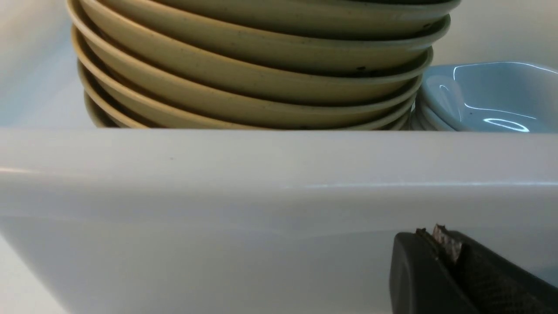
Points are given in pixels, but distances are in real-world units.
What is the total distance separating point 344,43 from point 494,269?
0.340 feet

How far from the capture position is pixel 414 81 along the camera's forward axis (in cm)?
20.8

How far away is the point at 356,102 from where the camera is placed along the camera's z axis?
7.20 inches

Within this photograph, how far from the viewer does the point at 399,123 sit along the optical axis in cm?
22.5

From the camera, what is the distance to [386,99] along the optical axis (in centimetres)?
19.6

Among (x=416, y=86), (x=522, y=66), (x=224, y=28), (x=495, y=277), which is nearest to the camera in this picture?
(x=495, y=277)

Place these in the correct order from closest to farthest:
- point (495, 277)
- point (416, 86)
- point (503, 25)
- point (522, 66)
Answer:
point (495, 277), point (416, 86), point (522, 66), point (503, 25)

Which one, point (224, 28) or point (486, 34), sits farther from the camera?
point (486, 34)

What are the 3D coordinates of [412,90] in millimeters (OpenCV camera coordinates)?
(68, -37, 205)

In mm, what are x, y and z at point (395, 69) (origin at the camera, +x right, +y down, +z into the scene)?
(56, -45, 191)

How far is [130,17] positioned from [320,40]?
0.079 m

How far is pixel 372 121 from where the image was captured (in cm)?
19.4

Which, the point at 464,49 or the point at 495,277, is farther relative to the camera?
the point at 464,49

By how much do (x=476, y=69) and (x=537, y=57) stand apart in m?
0.093

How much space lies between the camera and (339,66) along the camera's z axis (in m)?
0.169

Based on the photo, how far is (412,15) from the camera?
164 millimetres

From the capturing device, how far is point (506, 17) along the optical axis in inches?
14.18

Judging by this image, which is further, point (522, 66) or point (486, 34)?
point (486, 34)

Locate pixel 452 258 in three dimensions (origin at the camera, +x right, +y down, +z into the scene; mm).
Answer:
(43, 24, 99)

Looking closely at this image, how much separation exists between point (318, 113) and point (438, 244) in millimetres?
85

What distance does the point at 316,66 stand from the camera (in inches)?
6.60

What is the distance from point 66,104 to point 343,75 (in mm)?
272
